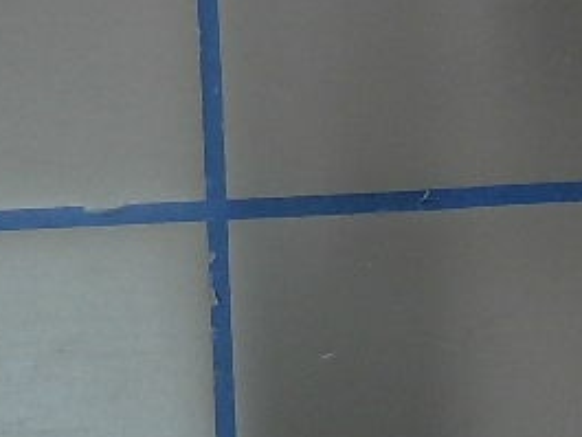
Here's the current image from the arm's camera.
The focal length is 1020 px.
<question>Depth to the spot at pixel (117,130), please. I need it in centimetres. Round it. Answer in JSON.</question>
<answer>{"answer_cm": 49}</answer>
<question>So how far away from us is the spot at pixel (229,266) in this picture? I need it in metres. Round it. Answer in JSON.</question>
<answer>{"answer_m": 0.50}</answer>
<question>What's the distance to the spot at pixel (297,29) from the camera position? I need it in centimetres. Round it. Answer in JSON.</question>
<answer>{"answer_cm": 50}</answer>
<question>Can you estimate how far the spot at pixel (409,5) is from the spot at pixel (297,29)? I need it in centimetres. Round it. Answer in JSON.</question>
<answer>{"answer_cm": 5}</answer>
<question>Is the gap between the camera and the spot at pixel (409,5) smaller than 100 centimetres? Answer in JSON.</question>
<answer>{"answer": true}</answer>
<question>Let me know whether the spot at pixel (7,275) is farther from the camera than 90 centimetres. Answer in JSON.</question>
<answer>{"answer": false}</answer>
